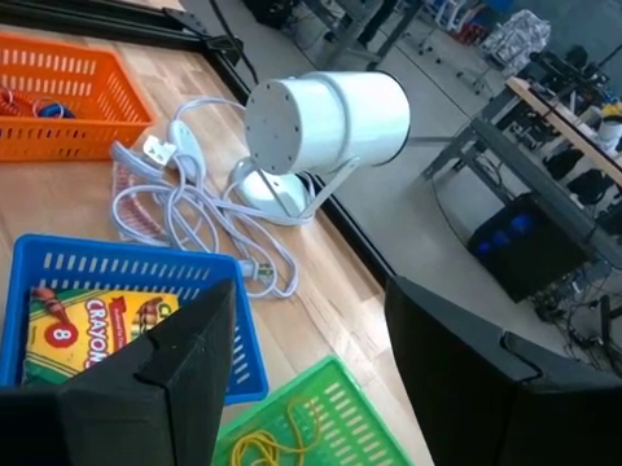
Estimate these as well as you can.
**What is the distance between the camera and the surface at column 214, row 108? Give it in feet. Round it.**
2

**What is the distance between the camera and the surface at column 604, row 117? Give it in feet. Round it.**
8

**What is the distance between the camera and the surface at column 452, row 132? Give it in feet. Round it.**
13

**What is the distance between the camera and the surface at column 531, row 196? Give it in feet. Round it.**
8

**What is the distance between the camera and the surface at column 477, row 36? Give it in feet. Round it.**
16

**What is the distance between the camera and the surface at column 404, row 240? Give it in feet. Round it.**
8

